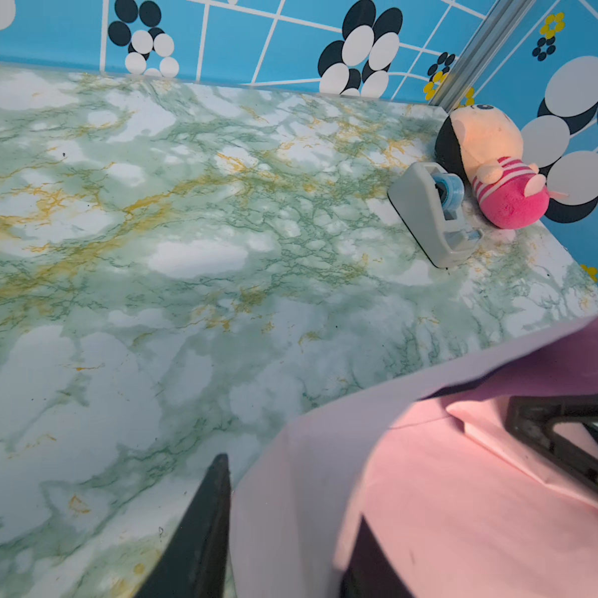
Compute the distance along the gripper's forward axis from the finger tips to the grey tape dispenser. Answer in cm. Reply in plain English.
About 31.6 cm along the axis.
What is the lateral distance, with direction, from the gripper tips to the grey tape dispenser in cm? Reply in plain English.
Roughly 18.2 cm right for the grey tape dispenser.
